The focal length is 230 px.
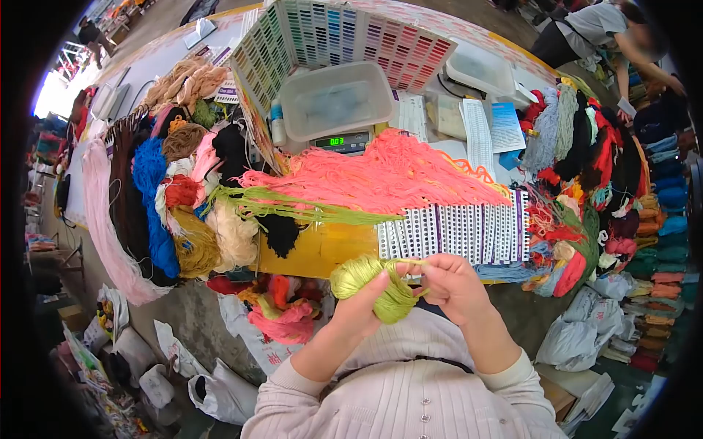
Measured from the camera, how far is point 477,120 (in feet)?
2.103

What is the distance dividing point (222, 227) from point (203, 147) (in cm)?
23.6

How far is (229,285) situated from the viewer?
0.808m

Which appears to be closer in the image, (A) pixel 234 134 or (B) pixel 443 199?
(A) pixel 234 134

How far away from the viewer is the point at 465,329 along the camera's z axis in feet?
0.791

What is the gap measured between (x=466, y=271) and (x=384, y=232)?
40.5 cm

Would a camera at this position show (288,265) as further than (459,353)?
Yes

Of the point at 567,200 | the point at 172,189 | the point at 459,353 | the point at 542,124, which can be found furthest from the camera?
the point at 567,200

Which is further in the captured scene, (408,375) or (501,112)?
(501,112)

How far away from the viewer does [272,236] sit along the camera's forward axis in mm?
595

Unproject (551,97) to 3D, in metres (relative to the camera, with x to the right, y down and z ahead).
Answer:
(0.760, -0.476, 0.581)

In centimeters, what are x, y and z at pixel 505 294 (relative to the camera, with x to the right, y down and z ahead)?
(95.8, 53.9, 123.9)

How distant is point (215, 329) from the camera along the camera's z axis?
1.092 meters

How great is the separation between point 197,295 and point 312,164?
1259mm

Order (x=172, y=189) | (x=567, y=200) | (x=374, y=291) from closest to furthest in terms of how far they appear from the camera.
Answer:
(x=374, y=291)
(x=172, y=189)
(x=567, y=200)

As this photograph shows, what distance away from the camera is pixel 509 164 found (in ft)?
2.224

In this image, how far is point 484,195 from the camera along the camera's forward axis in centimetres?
62.7

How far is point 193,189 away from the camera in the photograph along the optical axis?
44.2 centimetres

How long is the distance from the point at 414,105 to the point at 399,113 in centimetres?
8.1

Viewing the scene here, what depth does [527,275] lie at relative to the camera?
65.4 cm

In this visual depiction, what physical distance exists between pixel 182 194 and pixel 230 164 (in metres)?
0.155

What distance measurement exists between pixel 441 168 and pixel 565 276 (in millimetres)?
678

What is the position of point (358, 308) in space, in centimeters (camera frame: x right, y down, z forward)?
(-0.7, 10.3, 23.2)
